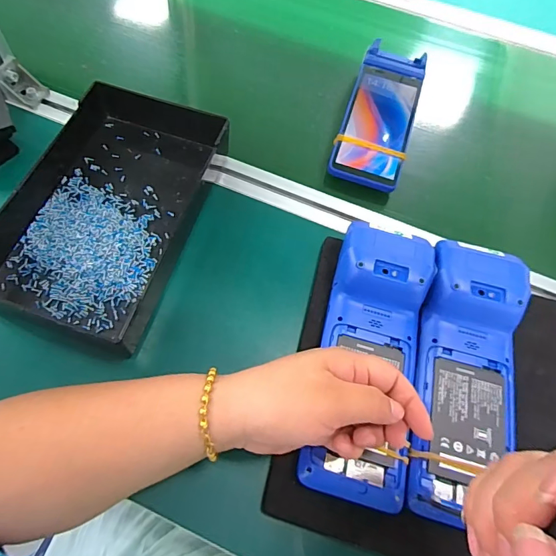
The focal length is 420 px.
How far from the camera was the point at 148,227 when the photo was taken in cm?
41.9

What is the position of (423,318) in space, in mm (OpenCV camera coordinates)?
(130, 34, 388)

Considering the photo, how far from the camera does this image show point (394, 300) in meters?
0.378

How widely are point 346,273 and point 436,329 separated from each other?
9.2cm

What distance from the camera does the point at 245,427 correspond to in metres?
0.275

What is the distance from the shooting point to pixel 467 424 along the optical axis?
0.355 meters

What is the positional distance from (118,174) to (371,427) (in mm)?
350

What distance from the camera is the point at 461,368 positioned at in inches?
14.63

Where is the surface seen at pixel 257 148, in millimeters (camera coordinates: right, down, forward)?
(-25, -155, 477)

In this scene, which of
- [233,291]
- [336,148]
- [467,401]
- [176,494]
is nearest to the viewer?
[176,494]

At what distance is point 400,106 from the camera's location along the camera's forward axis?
0.492 metres

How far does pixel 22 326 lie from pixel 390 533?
0.354m

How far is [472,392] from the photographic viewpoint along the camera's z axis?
36.7 centimetres

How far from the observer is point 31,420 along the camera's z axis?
277 millimetres

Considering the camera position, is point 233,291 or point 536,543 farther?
point 233,291

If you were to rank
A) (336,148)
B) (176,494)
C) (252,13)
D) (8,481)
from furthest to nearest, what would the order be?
(252,13) > (336,148) > (176,494) > (8,481)

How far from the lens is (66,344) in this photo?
391mm

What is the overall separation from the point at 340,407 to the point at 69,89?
508 mm

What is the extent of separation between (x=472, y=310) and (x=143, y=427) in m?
0.279

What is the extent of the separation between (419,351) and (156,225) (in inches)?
10.97

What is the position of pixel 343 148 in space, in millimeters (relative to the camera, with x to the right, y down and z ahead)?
(75, -153, 473)

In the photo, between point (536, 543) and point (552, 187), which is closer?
point (536, 543)

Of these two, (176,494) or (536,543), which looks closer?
(536,543)
